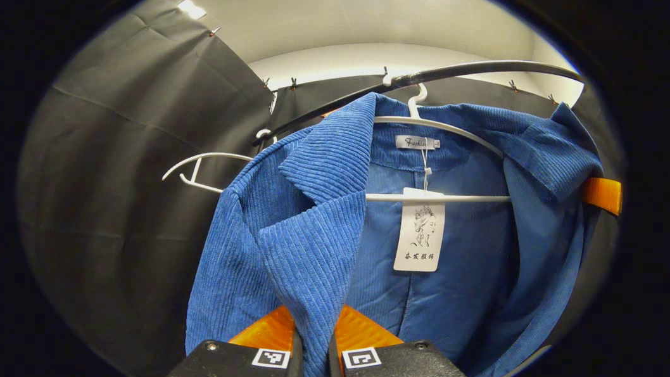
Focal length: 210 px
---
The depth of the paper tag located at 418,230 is 18.7 centimeters.
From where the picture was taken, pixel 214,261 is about 12.3 centimeters away.
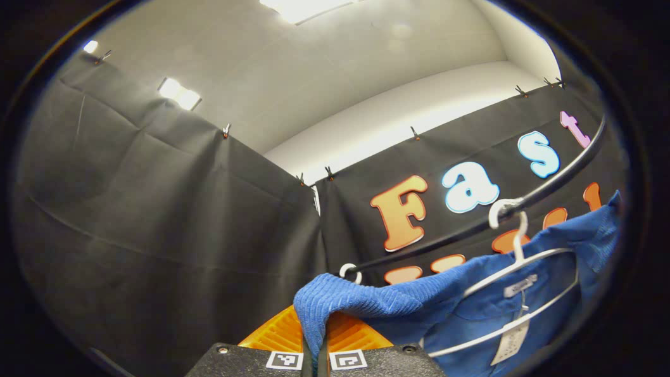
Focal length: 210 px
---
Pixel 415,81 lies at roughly 177.7 centimeters from the camera.
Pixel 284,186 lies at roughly 101.3 centimeters from the camera.
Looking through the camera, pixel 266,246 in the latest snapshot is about 71.2 centimeters away.
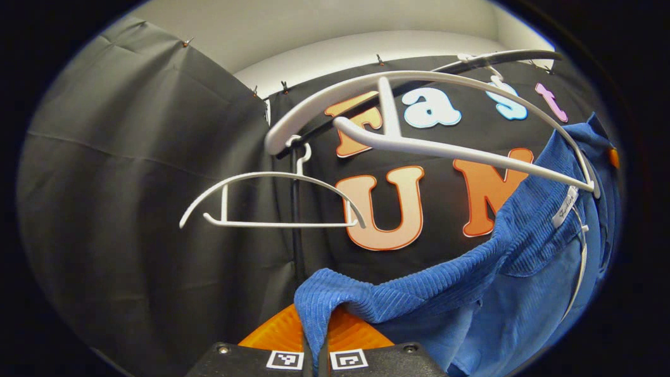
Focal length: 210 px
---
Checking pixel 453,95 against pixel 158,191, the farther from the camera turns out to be pixel 453,95.
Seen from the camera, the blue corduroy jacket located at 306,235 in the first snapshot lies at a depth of 10.3 centimeters.
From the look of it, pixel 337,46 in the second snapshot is 128.8 centimeters from the camera.
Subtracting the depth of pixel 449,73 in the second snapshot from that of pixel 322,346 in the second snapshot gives -151.9 centimeters.
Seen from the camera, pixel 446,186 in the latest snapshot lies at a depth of 62.0 centimeters.
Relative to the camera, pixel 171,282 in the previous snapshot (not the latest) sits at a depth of 33.2 centimeters.
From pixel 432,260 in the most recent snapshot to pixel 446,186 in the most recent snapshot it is 28.3 centimeters.
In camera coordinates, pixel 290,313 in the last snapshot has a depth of 10.0 centimeters.
